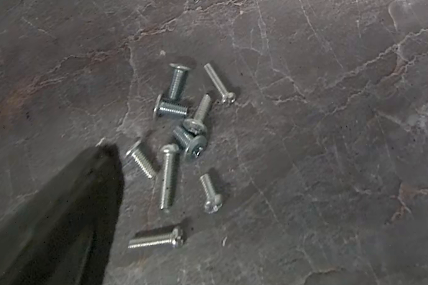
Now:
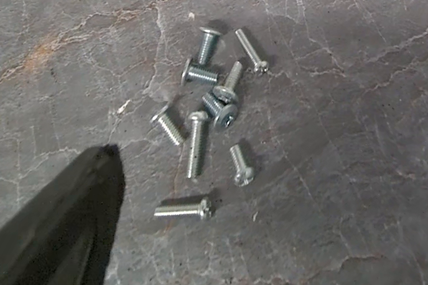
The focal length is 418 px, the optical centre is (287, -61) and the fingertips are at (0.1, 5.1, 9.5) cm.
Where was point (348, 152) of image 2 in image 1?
[310, 173]
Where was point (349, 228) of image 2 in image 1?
[312, 245]
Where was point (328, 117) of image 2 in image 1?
[291, 142]
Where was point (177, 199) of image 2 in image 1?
[150, 230]
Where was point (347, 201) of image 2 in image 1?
[309, 220]
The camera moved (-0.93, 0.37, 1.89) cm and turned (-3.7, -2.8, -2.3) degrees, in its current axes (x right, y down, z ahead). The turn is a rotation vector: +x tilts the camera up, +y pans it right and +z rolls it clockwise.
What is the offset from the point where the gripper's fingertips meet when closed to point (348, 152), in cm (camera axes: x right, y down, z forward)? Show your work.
In image 1: (310, 173)
Lens distortion: small
Without the rotation = (310, 173) rotated by (3.7, 2.8, 2.3) degrees = (321, 141)
Shift in x = 321 - 348 = -27 px
Pixels from centre = 321 - 287 = 34 px
Depth = (focal length * move right - pixels from centre * move ahead) / shift = (418 * (-0.93) - 34 * 1.89) / (-27) = (-388.74 - 64.26) / (-27) = -453 / (-27) = 16.8 cm
Right of the camera: about 2.5 cm
Down from the camera: about 8.0 cm
Offset = (right, down, depth) - fingertips = (2.5, 8.0, 16.8) - (0.1, 5.1, 9.5) = (2.4, 2.9, 7.3) cm
Between the fingers? no
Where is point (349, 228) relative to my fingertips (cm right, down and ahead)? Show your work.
In image 1: (312, 245)
Lens distortion: small
Without the rotation = (312, 245) rotated by (3.7, 2.8, 2.3) degrees = (320, 207)
Shift in x = 320 - 349 = -29 px
Pixels from centre = 320 - 287 = 33 px
Depth = (focal length * move right - pixels from centre * move ahead) / shift = (418 * (-0.93) - 33 * 1.89) / (-29) = (-388.74 - 62.37) / (-29) = -451.11 / (-29) = 15.6 cm
Right of the camera: about 2.3 cm
Down from the camera: about 10.1 cm
Offset = (right, down, depth) - fingertips = (2.3, 10.1, 15.6) - (0.1, 5.1, 9.5) = (2.2, 5.0, 6.1) cm
Between the fingers? no
